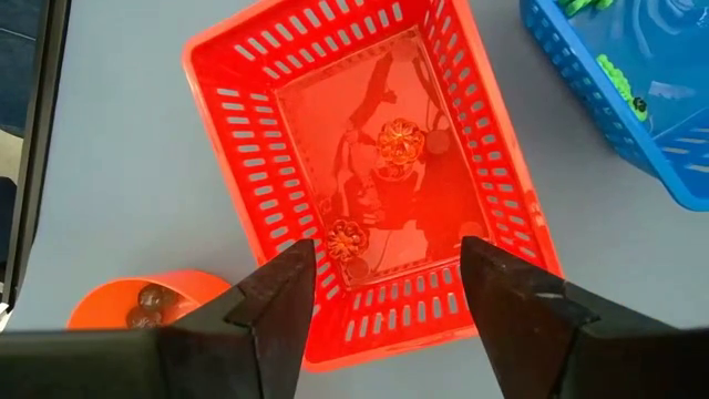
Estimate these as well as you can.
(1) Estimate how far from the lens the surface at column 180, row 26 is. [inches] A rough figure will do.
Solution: Somewhere near 8 inches.
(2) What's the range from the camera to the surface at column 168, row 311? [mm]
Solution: 234 millimetres.
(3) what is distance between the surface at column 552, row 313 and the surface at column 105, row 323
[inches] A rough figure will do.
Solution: Roughly 10 inches in a straight line.
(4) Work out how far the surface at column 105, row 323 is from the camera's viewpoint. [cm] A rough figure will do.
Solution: I'd say 22 centimetres.
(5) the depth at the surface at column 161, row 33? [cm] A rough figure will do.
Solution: Somewhere near 22 centimetres.
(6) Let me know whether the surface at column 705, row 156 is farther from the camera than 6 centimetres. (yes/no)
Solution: Yes.
